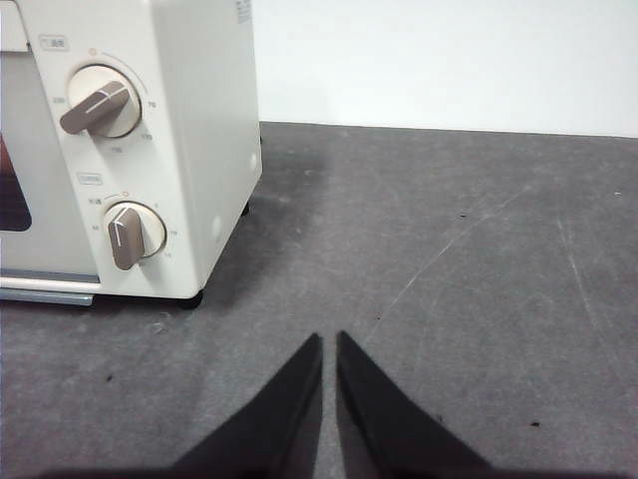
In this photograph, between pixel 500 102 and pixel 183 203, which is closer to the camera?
pixel 183 203

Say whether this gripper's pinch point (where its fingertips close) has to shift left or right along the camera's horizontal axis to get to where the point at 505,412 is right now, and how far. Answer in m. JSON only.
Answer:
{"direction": "right", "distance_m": 0.100}

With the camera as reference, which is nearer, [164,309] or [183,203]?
[183,203]

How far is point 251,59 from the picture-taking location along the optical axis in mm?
382

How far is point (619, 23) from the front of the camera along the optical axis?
0.59m

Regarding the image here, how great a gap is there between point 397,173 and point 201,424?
37.9cm

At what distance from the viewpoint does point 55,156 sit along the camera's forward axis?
0.809 ft

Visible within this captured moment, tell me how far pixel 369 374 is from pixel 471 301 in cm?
26.5

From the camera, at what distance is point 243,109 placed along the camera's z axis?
1.198 feet

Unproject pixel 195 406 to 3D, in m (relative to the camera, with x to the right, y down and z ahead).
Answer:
(-0.073, 0.094, 0.253)

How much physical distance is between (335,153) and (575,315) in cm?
35.8

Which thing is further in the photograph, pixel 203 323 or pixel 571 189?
pixel 571 189

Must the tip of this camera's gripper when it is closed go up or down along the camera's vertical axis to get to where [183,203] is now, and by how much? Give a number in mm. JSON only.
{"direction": "up", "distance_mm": 50}

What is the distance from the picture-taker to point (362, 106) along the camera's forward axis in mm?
678

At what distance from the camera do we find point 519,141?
65.1cm

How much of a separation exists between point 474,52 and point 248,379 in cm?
55.7

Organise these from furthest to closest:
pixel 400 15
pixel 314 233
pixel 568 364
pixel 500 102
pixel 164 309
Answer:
pixel 500 102, pixel 400 15, pixel 314 233, pixel 164 309, pixel 568 364

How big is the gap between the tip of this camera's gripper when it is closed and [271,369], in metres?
0.17

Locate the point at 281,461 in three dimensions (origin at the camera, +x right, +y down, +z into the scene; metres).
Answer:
(-0.007, 0.034, 0.068)

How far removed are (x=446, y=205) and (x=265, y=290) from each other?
229 millimetres

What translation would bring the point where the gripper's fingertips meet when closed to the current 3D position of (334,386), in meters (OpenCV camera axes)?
(0.003, 0.058, 0.143)

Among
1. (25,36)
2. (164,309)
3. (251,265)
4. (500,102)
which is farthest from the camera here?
(500,102)

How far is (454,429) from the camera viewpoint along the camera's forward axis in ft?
0.81

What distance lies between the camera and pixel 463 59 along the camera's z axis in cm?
63.5

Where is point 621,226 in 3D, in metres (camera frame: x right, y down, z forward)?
(0.290, -0.012, 0.445)

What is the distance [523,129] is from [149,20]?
61.0 centimetres

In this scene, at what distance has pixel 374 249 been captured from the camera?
395mm
